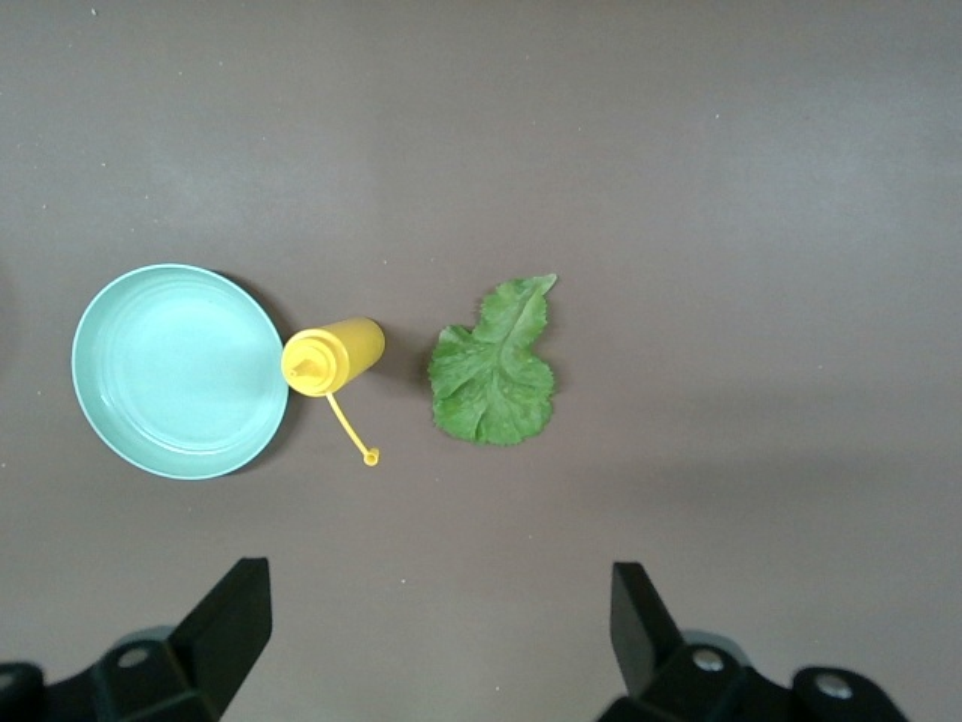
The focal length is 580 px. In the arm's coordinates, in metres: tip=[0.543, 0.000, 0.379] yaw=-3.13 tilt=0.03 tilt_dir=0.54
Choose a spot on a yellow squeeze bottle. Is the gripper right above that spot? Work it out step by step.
Yellow squeeze bottle: pixel (325, 357)
Where the gripper would land: (481, 374)
Offset right in the image ≈ -0.100 m
Offset up in the image ≈ 0.034 m
Image right, in the arm's axes = (cos(yaw), sin(yaw)) = (cos(-3.13), sin(-3.13)) = (-1.000, -0.012)
Image up, in the arm's axes = (-sin(yaw), cos(yaw)) = (0.012, -1.000)
Move = offset right × image right + offset up × image up = -0.100 × (-1.000, -0.012) + 0.034 × (0.012, -1.000) = (0.100, -0.033) m
New position = tip + move = (0.543, 0.000) + (0.100, -0.033) = (0.643, -0.033) m
Length of the move = √(0.100² + (-0.033)²) = 0.105 m
Lined up (within 0.02 m)? 0.105 ≥ 0.02, so no
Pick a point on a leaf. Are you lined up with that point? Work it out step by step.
Leaf: pixel (492, 387)
Where the gripper would land: (481, 374)
Offset right in the image ≈ 0.010 m
Offset up in the image ≈ -0.012 m
Image right, in the arm's axes = (cos(yaw), sin(yaw)) = (cos(-3.13), sin(-3.13)) = (-1.000, -0.012)
Image up, in the arm's axes = (-sin(yaw), cos(yaw)) = (0.012, -1.000)
Move = offset right × image right + offset up × image up = 0.010 × (-1.000, -0.012) + (-0.012) × (0.012, -1.000) = (-0.010, 0.012) m
New position = tip + move = (0.543, 0.000) + (-0.010, 0.012) = (0.533, 0.012) m
Length of the move = √((-0.010)² + 0.012²) = 0.016 m
Lined up (within 0.02 m)? 0.016 < 0.02, so yes
